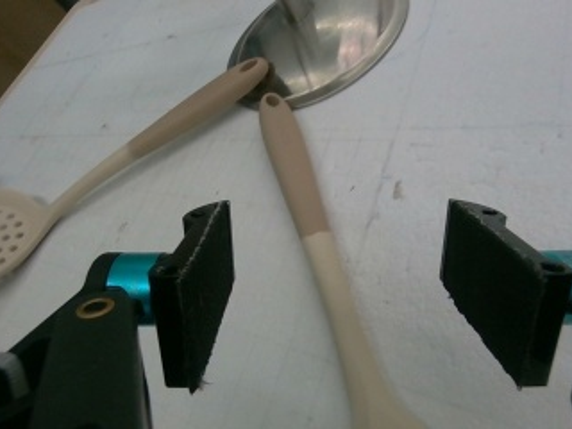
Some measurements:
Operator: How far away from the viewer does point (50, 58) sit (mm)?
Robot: Looks like 570 mm.
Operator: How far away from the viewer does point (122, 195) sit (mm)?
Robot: Looks like 308 mm.
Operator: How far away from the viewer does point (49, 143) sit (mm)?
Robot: Looks like 423 mm.
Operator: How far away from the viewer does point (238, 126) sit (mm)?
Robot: Looks like 281 mm.
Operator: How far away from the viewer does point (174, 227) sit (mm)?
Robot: Looks like 260 mm.
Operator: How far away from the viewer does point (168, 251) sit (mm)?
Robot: Looks like 251 mm.
